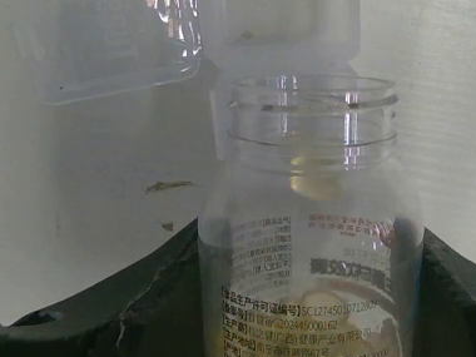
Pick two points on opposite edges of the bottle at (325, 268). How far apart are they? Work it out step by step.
Real size ≈ 4.7 cm
Opposite edges: (201, 268), (419, 268)
Apparent size = 419 - 201 = 218 px
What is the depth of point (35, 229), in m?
0.166
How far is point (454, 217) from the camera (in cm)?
18.3
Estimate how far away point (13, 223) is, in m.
0.164
